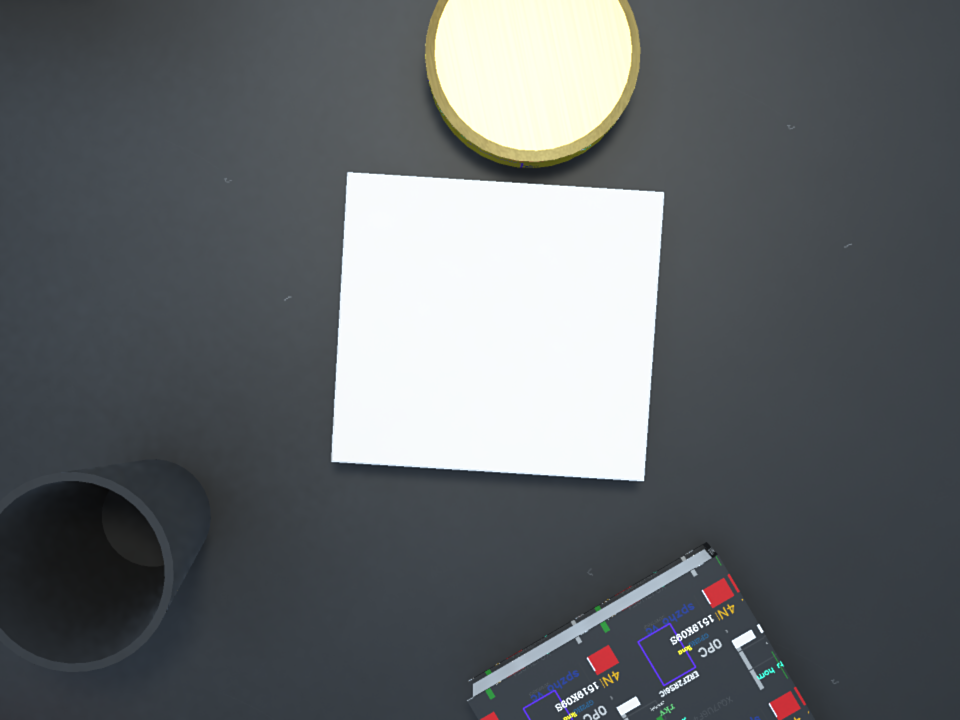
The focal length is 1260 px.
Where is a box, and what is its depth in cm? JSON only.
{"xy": [496, 326], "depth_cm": 50.5}
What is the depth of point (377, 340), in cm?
50.6
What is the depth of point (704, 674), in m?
0.517
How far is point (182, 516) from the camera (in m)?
0.471
